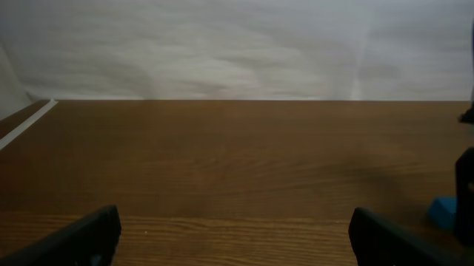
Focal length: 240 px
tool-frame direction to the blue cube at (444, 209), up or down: Down.
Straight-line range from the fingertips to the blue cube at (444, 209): 31.9 cm.
